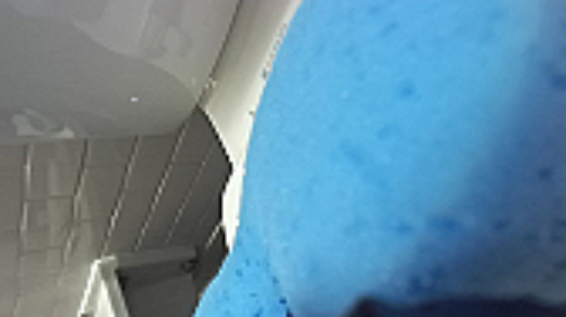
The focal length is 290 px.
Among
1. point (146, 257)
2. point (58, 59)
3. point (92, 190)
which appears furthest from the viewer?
point (146, 257)

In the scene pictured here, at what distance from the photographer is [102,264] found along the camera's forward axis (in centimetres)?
75.4

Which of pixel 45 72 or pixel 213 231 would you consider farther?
pixel 213 231

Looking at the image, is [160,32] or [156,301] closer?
[160,32]

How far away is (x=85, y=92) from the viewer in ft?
0.911

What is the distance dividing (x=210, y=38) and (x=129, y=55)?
0.078 meters

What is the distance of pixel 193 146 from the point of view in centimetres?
64.5

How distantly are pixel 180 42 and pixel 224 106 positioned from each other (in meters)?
0.076

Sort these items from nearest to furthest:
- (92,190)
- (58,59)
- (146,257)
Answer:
(58,59) < (92,190) < (146,257)

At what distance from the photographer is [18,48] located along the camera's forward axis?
8.99 inches

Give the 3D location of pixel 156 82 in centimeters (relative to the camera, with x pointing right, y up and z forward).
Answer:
(-12.0, 8.0, 29.9)

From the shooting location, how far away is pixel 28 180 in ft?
1.665

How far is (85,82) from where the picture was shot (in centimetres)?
27.0

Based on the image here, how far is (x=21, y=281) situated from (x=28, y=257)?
0.090 metres

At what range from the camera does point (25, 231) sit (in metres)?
0.576

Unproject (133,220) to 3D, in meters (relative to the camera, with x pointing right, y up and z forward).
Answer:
(-0.344, -0.145, 0.713)

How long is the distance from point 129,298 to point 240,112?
819 millimetres

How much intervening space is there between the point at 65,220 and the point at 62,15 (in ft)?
1.733

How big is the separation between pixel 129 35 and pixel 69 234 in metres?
0.570

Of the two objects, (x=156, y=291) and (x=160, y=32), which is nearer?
(x=160, y=32)

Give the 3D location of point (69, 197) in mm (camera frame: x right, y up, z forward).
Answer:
(-403, -71, 573)

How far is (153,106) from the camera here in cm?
32.0

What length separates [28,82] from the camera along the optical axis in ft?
0.820
